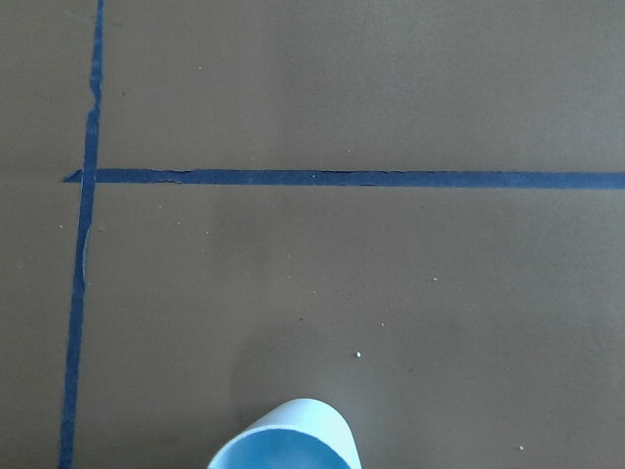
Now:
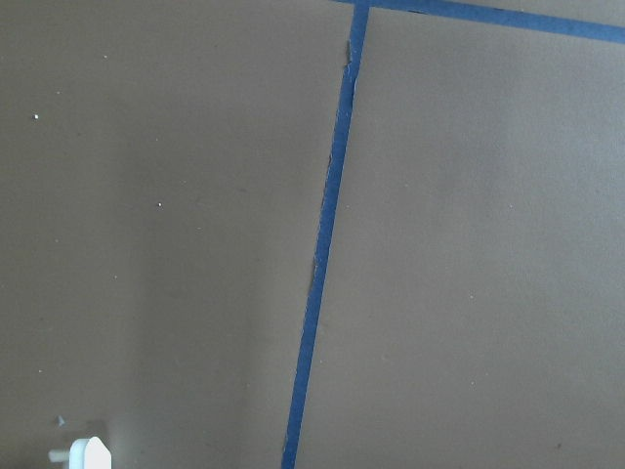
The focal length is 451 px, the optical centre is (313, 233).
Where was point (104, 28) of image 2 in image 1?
[429, 248]
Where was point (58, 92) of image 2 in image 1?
[380, 323]
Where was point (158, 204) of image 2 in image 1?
[514, 445]
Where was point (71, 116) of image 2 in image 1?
[398, 349]
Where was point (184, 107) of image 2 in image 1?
[533, 326]
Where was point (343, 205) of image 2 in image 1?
out of view
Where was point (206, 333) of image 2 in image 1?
out of view
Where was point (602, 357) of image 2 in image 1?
out of view
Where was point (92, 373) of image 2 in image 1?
out of view
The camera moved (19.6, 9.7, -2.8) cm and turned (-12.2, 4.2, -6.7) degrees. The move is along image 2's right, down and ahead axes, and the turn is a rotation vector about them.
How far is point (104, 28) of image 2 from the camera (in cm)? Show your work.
Match in image 1: (429, 248)
Lens distortion: small
Without the rotation = (429, 248) rotated by (12.2, -4.2, 6.7) degrees = (399, 163)
Shift in x = 399 - 104 = 295 px
Pixels from centre = 399 - 313 = 86 px
Depth = (focal length × move right - pixels from centre × move ahead) / shift = (451 × 19.6 - 86 × (-2.8)) / 295 = (8839.6 - (-240.8)) / 295 = 9080.4 / 295 = 30.8 cm
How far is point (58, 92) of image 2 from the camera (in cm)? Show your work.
Match in image 1: (380, 323)
Lens distortion: small
Without the rotation = (380, 323) rotated by (12.2, -4.2, 6.7) degrees = (340, 231)
Shift in x = 340 - 58 = 282 px
Pixels from centre = 340 - 313 = 27 px
Depth = (focal length × move right - pixels from centre × move ahead) / shift = (451 × 19.6 - 27 × (-2.8)) / 282 = (8839.6 - (-75.6)) / 282 = 8915.2 / 282 = 31.6 cm
